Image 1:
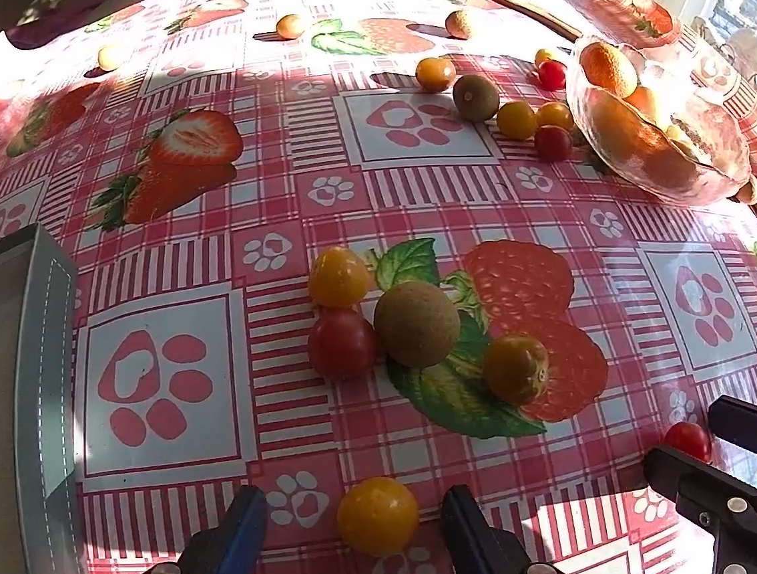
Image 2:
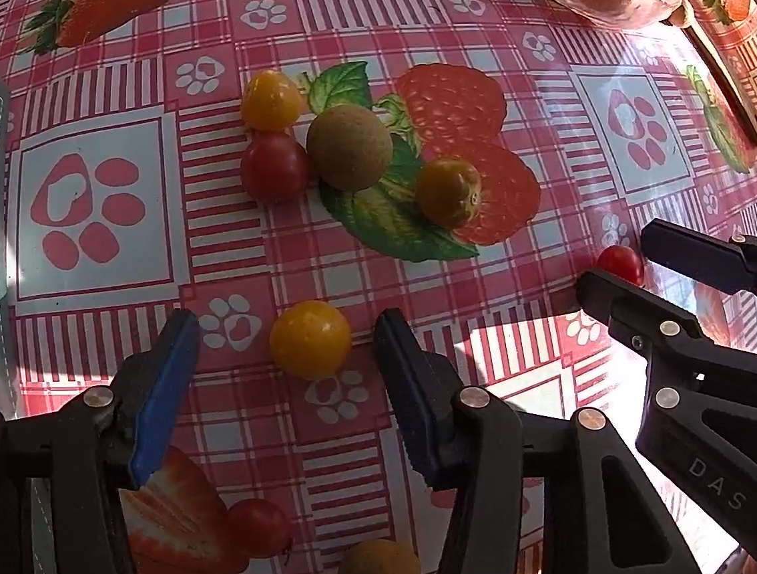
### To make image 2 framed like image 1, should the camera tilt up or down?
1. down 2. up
2.

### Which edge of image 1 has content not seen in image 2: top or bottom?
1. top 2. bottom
1.

